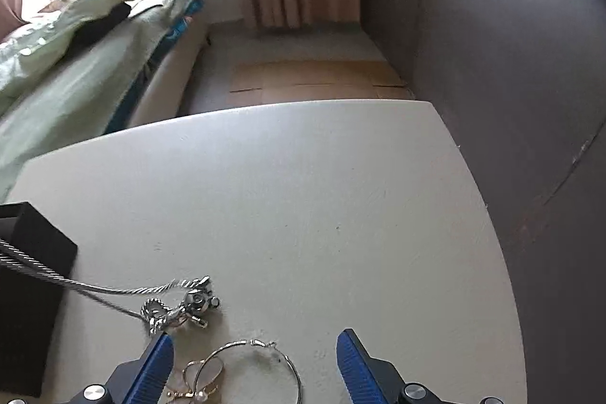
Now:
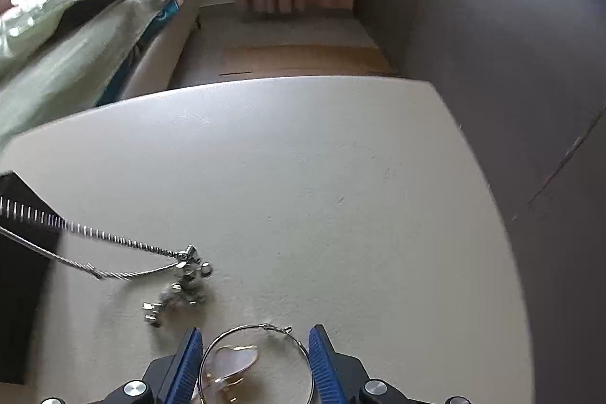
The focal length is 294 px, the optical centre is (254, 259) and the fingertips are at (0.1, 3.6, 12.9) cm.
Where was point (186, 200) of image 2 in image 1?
[195, 224]
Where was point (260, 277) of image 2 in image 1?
[265, 295]
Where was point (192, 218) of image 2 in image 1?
[200, 241]
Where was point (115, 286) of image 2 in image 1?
[127, 304]
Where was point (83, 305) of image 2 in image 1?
[97, 322]
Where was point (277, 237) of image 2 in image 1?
[281, 258]
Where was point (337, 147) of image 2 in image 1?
[338, 172]
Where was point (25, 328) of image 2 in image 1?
[43, 343]
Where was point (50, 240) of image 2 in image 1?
[65, 262]
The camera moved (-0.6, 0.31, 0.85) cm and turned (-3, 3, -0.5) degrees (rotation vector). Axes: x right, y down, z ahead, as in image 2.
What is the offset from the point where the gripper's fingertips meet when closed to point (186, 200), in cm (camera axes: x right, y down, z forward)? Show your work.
In image 1: (195, 224)
Lens distortion: small
Corrected for the turn = (195, 224) rotated by (3, -3, 0.5) degrees = (179, 207)
Shift in x = 179 − 186 = -7 px, too small to triangulate
Depth ≈ 16.3 cm
Right of the camera = (x − centre x) × depth ÷ focal length = (186 − 254) × 16.3 ÷ 294 = -3.8 cm
Down from the camera = (y − centre y) × depth ÷ focal length = (200 − 259) × 16.3 ÷ 294 = -3.3 cm
From the fingertips = (right, down, depth) − fingertips = (-3.8, -3.3, 16.3) − (0.1, 3.6, 12.9) = (-3.9, -6.9, 3.4) cm
If I closed now, would that point be between the fingertips? no
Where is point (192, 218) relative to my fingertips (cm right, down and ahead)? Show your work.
In image 1: (200, 241)
Lens distortion: small
Corrected for the turn = (200, 241) rotated by (3, -3, 0.5) degrees = (184, 225)
Shift in x = 184 − 192 = -8 px, too small to triangulate
Depth ≈ 15.7 cm
Right of the camera = (x − centre x) × depth ÷ focal length = (192 − 254) × 15.7 ÷ 294 = -3.3 cm
Down from the camera = (y − centre y) × depth ÷ focal length = (218 − 259) × 15.7 ÷ 294 = -2.2 cm
From the fingertips = (right, down, depth) − fingertips = (-3.3, -2.2, 15.7) − (0.1, 3.6, 12.9) = (-3.4, -5.8, 2.8) cm
If I closed now, would that point be between the fingertips? no
